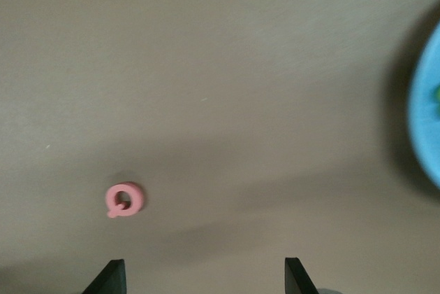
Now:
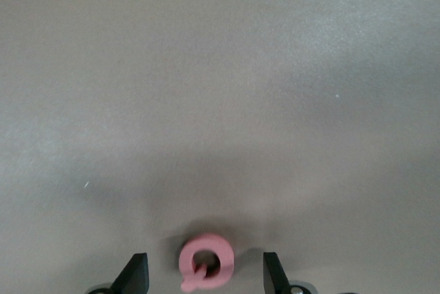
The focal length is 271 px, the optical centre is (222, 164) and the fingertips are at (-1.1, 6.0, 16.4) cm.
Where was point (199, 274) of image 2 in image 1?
[119, 207]
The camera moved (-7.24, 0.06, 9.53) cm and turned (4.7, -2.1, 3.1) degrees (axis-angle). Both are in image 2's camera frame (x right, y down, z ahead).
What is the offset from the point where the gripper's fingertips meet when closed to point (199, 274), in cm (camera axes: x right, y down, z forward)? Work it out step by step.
Match in image 1: (119, 207)
Lens distortion: small
Without the rotation = (119, 207) rotated by (-4.7, 2.1, -3.1) degrees = (132, 235)
Parallax in x = 132 - 199 = -67 px
Pixels from centre = 132 - 222 = -90 px
Depth = (focal length * move right - pixels from centre * move ahead) / parallax = (271 * (-7.24) - (-90) * 9.53) / (-67) = (-1962.04 - (-857.7)) / (-67) = -1104.34 / (-67) = 16.5 cm
Right of the camera = (x - centre x) * depth / focal length = (199 - 222) * 16.5 / 271 = -1.4 cm
Down from the camera = (y - centre y) * depth / focal length = (274 - 164) * 16.5 / 271 = 6.7 cm
Offset = (right, down, depth) - fingertips = (-1.4, 6.7, 16.5) - (-1.1, 6.0, 16.4) = (-0.3, 0.7, 0.1) cm
Between the fingers? yes
